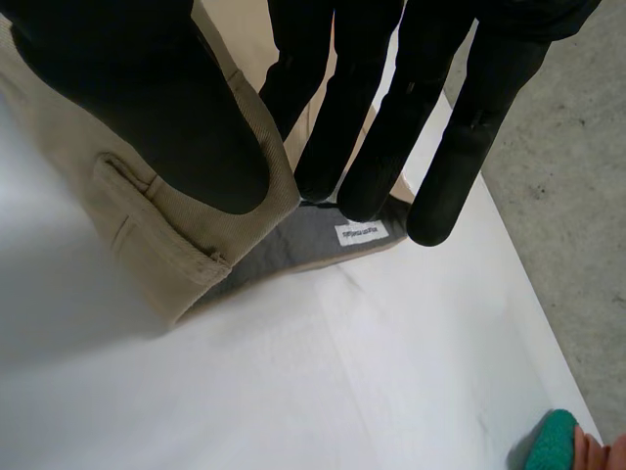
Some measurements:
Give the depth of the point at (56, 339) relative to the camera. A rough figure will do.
155 millimeters or so.
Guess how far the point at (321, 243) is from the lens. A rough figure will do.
Somewhere near 279 millimeters.
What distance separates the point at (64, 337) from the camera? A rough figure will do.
About 157 millimeters.
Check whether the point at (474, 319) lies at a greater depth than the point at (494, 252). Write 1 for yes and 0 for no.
0
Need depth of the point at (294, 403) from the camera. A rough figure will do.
220 millimeters from the camera.
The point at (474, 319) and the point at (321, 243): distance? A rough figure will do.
Roughly 252 millimeters.
